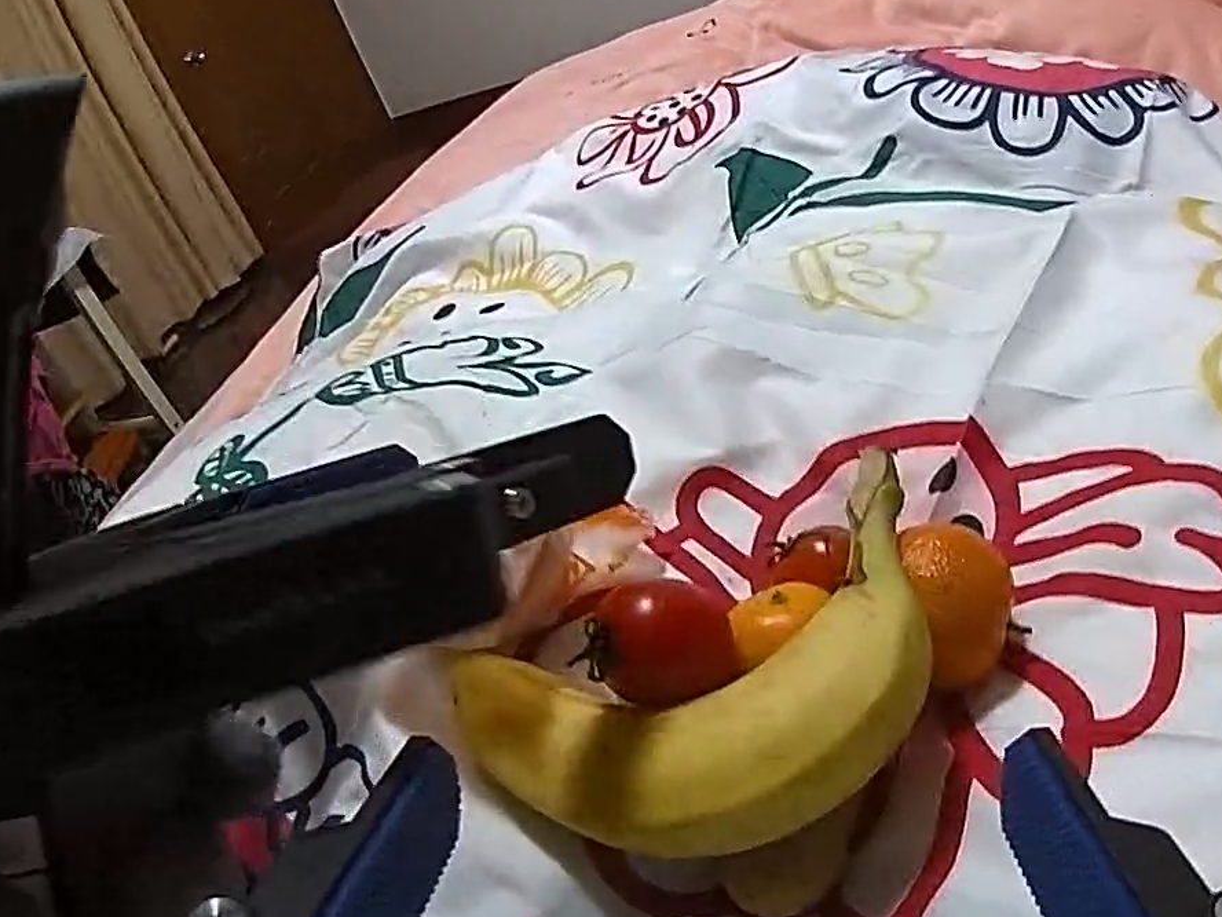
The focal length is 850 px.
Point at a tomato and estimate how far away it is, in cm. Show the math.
Pixel: (655, 638)
Opposite edges: (587, 659), (729, 625)
Size in pixels = √((729 - 587)² + (659 - 625)²) = 146 px
Physical size ≈ 3.1 cm
Depth = focal length · physical size / size in pixels = 850 · 3.1 / 146 = 18.0 cm
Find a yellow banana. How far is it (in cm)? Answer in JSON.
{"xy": [739, 767], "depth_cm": 15.1}
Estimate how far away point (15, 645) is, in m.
0.075
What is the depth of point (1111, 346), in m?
0.239
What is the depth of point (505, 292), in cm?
58.4
